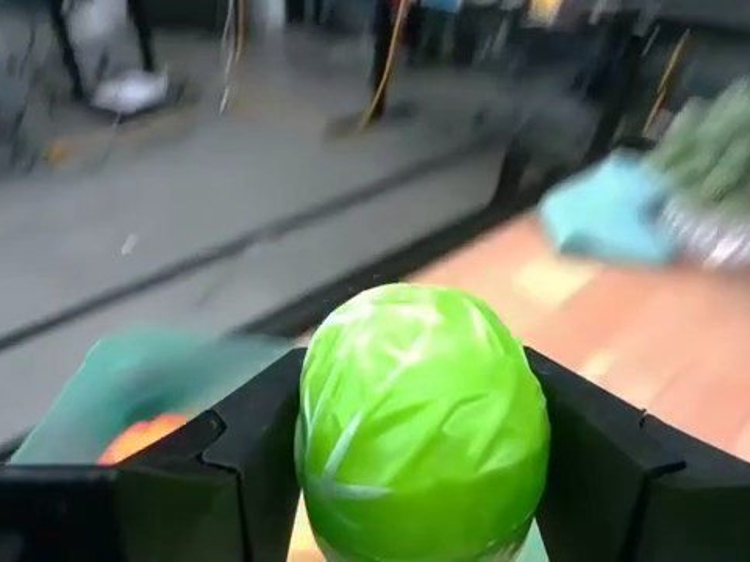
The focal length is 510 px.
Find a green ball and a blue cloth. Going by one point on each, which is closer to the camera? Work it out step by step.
Green ball: pixel (421, 431), depth: about 6.9 cm
Blue cloth: pixel (599, 209), depth: about 50.1 cm
Comparison: 6.9 < 50.1
Closer: green ball
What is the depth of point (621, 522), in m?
0.06
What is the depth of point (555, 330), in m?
0.38
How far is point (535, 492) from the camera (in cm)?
7.7
